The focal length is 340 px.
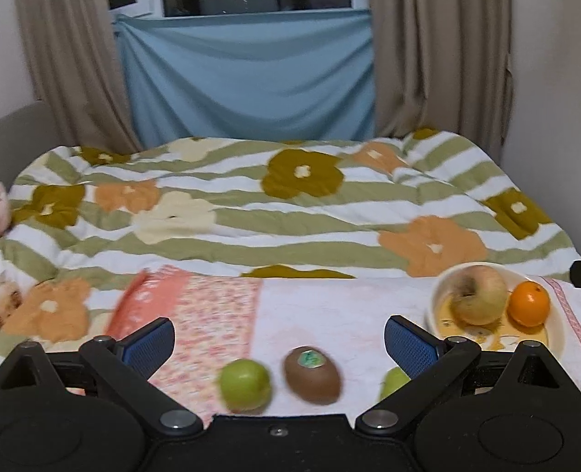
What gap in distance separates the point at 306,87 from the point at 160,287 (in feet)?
4.179

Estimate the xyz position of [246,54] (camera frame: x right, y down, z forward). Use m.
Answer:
(-0.193, -0.813, 1.369)

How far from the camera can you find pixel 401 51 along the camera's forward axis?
44.79 inches

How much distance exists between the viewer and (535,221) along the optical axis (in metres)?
0.807

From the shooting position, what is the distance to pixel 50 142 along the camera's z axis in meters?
1.271

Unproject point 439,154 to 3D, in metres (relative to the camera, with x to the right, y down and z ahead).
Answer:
(0.545, -0.299, 1.140)

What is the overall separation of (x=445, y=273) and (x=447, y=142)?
90.4 centimetres

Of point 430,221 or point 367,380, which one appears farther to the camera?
point 430,221

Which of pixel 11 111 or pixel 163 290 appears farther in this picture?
pixel 11 111

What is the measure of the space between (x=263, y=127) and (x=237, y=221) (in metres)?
0.803

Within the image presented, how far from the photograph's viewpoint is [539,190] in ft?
3.668

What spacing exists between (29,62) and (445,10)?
5.999 ft

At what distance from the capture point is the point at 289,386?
12.66 inches

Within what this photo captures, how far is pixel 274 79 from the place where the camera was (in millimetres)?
1434

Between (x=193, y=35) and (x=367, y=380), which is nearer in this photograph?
(x=367, y=380)

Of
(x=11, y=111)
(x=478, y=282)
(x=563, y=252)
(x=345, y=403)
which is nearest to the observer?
(x=345, y=403)

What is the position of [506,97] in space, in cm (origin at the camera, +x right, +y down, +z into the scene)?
(96.1, -61.4, 120.4)

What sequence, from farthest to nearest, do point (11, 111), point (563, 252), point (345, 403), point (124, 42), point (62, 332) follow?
point (124, 42), point (11, 111), point (563, 252), point (62, 332), point (345, 403)

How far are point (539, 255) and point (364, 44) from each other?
114.2 centimetres

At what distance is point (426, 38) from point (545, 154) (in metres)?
0.646

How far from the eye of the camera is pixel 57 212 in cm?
89.2

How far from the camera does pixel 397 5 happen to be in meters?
1.032

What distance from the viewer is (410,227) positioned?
86.6 cm
